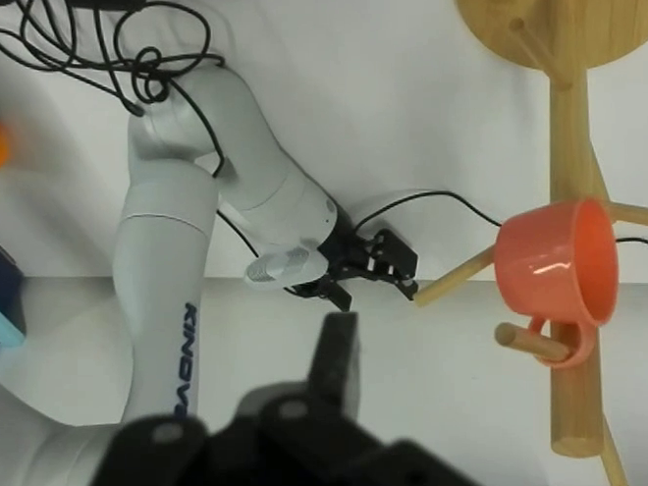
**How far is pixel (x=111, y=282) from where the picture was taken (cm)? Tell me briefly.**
Looking through the camera, pixel (x=111, y=282) is about 92.3 centimeters away.

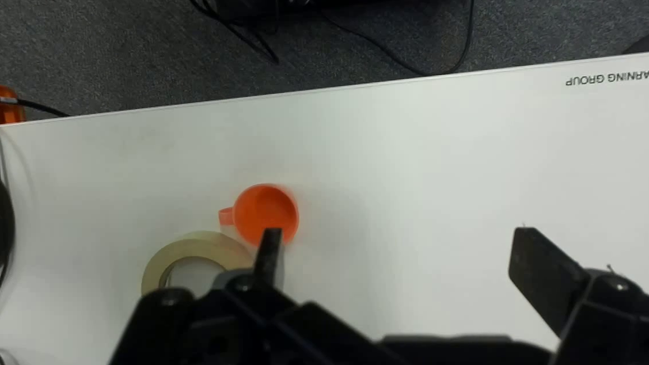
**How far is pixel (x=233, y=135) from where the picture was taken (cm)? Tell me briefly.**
Looking through the camera, pixel (x=233, y=135) is about 39.1 centimeters away.

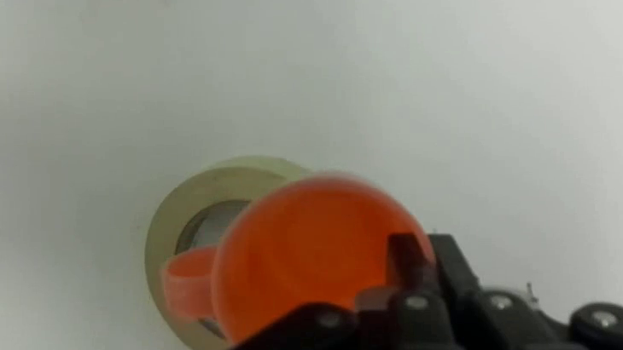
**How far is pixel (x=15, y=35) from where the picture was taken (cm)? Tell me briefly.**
Looking through the camera, pixel (x=15, y=35) is about 34.4 centimeters away.

